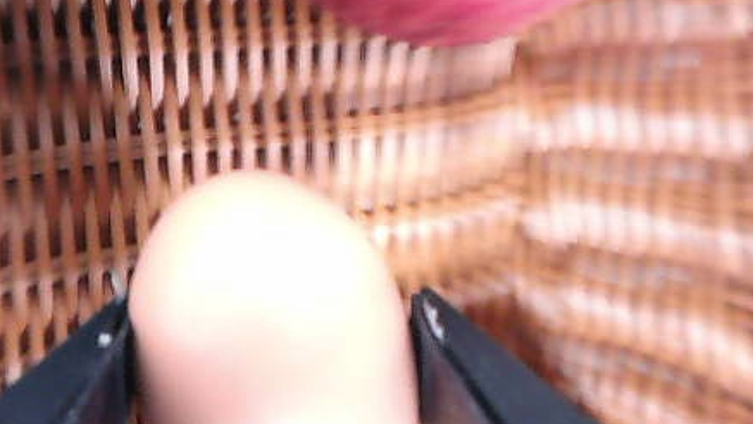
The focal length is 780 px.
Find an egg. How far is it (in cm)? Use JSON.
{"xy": [273, 352], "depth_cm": 10.6}
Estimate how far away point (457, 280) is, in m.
0.185
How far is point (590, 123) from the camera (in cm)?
16.7
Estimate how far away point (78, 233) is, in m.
0.166
